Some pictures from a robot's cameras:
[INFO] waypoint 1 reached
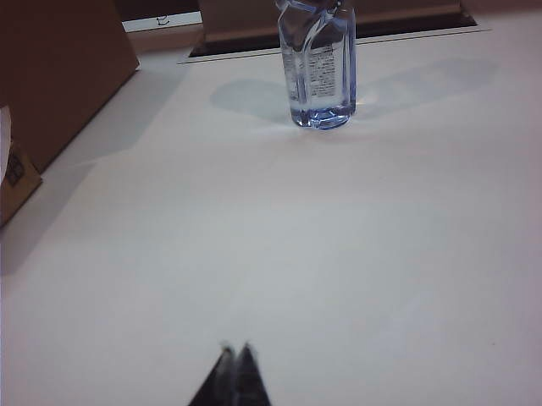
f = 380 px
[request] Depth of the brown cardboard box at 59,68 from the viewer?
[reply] 393 mm
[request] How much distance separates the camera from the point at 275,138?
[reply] 356 mm
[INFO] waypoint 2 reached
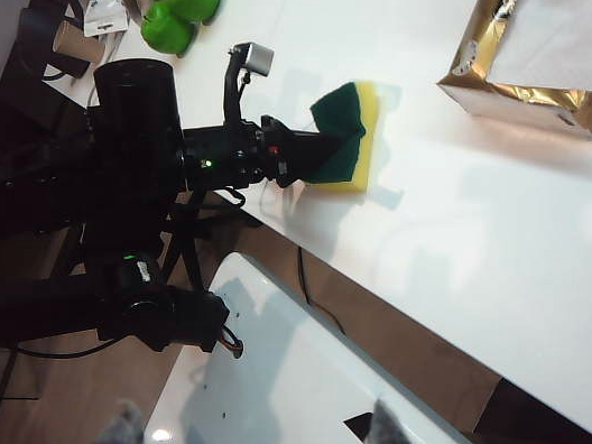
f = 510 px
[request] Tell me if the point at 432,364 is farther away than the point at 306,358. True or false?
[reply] True
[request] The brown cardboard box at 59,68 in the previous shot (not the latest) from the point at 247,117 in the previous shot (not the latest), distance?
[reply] 197 mm
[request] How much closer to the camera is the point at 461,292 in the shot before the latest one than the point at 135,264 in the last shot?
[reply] 310 mm
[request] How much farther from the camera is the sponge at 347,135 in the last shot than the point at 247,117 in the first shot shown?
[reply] 93 mm
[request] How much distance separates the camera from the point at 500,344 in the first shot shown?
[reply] 190 mm
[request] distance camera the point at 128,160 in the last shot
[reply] 418 mm
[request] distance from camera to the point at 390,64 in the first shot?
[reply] 429 mm
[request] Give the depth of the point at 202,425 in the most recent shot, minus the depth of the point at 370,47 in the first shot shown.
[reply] 108 mm
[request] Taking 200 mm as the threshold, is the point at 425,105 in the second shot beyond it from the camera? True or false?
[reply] True
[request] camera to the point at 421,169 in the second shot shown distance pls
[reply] 426 mm
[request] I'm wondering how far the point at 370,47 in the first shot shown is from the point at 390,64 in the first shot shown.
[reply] 55 mm
